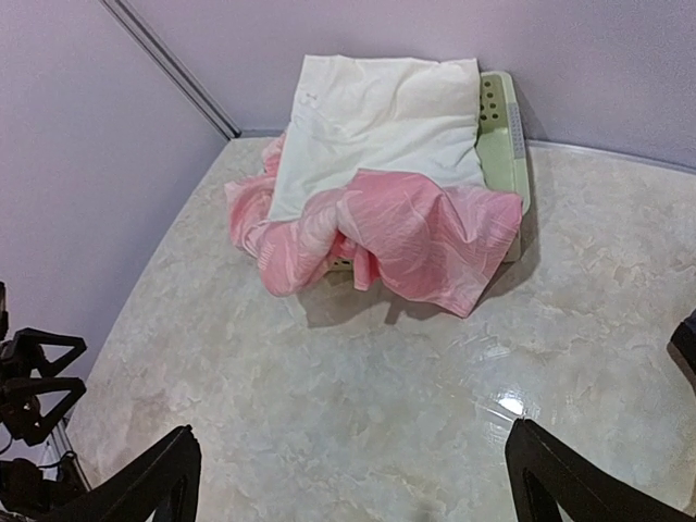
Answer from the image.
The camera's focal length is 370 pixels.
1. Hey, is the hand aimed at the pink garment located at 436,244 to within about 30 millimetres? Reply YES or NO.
NO.
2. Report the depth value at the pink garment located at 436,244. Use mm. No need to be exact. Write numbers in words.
Two hundred ninety-one millimetres.
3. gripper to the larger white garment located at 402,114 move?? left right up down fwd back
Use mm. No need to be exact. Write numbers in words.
Sixty-five millimetres right; sixty-nine millimetres up; three hundred ninety-four millimetres forward.
